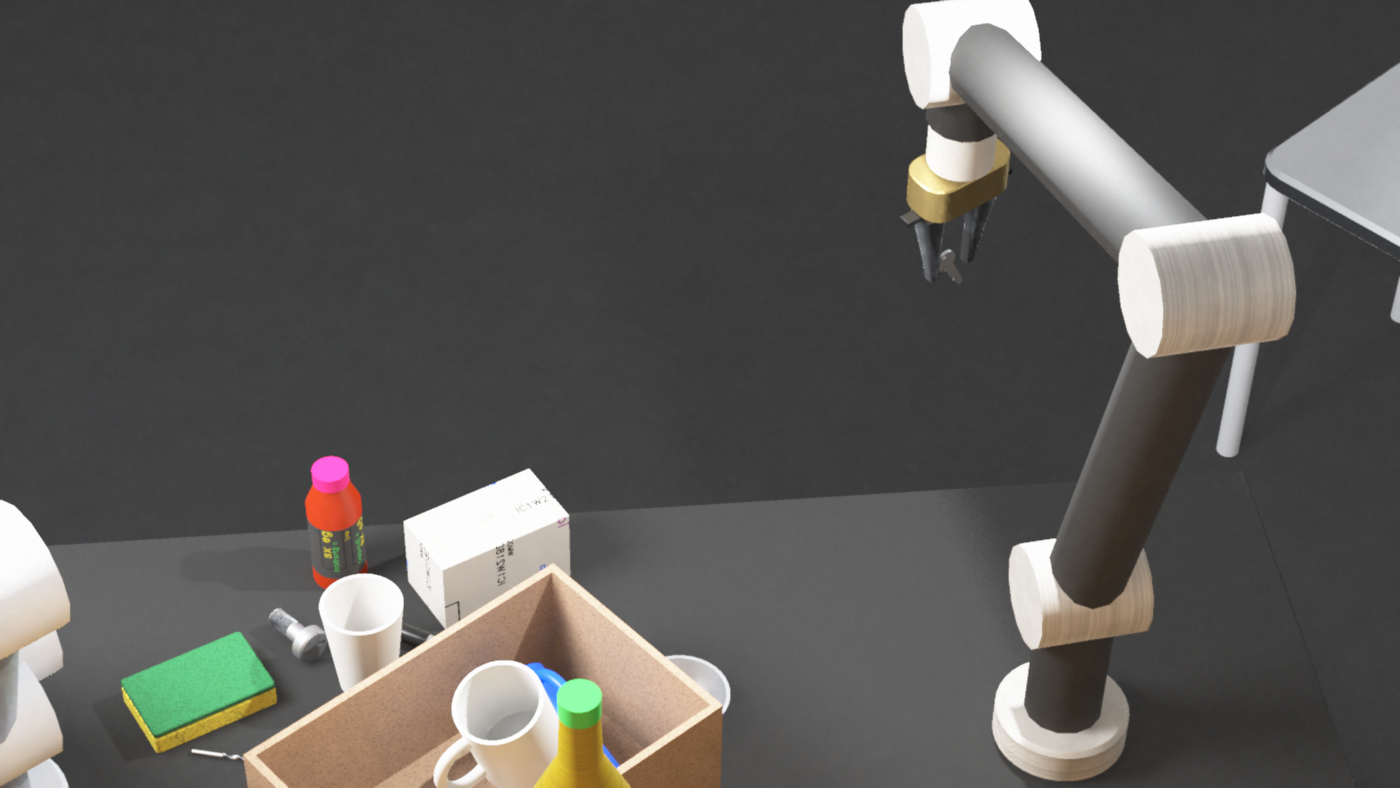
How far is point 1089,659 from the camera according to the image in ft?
7.10

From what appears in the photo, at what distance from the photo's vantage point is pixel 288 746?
210.4 cm

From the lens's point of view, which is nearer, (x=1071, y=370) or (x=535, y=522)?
(x=535, y=522)

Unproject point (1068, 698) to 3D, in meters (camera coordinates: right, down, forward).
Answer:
(0.288, 0.238, 2.193)

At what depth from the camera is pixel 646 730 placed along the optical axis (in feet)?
7.31

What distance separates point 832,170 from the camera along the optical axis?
4.01 metres

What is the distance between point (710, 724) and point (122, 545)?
59.0cm

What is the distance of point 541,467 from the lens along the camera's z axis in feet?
11.63

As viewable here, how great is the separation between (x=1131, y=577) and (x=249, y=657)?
2.349 feet

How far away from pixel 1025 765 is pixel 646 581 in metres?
0.37

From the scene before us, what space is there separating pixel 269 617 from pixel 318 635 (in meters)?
0.05

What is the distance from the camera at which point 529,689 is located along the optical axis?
6.942 feet

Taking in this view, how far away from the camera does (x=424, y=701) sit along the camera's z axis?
2197 mm

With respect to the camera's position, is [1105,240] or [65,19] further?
[65,19]

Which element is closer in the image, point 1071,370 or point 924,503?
point 924,503

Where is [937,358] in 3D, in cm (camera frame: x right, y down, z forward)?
(31.4, -4.7, 370.9)

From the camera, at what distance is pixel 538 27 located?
4.26 meters
